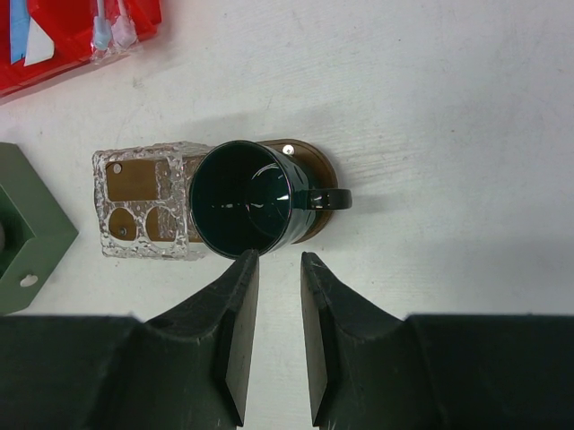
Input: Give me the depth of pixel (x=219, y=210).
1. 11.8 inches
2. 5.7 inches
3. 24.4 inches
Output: 1
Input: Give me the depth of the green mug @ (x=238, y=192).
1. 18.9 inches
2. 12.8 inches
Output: 2
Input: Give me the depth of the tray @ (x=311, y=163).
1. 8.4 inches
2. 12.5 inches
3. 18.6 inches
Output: 2
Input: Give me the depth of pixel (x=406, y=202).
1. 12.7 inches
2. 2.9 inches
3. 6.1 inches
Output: 1
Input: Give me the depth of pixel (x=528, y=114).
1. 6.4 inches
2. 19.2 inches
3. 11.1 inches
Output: 3
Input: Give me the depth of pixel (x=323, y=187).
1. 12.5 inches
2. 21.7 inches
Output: 1
